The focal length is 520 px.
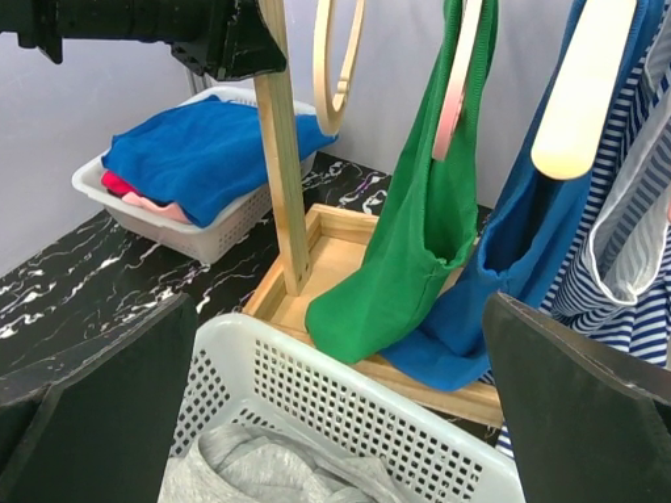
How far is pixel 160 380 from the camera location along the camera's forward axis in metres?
0.124

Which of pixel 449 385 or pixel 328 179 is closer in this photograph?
pixel 449 385

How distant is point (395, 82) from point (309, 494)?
22.89 inches

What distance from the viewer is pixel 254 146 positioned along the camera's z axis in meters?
0.720

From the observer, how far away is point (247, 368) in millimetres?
555

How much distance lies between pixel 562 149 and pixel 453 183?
124mm

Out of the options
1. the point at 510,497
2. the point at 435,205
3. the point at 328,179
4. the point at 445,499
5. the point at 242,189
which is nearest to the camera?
the point at 435,205

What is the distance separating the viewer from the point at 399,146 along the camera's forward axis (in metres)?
0.844

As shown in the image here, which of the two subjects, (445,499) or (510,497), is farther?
(445,499)

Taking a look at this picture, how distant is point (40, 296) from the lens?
71.4cm

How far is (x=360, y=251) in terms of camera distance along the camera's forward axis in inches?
29.19

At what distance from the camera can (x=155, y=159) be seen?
751mm

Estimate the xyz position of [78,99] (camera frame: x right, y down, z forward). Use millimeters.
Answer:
(-410, -243, 811)

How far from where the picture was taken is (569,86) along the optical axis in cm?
22.2

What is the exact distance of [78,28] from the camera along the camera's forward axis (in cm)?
32.9

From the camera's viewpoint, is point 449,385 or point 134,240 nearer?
point 449,385

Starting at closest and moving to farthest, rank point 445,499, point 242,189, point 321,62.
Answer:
point 321,62 < point 445,499 < point 242,189

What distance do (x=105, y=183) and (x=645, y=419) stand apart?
77.6 cm

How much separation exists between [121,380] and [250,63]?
380mm

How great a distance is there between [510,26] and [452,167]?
39.0cm

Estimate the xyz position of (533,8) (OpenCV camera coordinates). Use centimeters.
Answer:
(23.7, -29.0, 60.0)

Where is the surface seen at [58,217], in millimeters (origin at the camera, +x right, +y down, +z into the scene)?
(-447, -55, 827)

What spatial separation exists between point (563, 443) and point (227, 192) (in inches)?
24.17
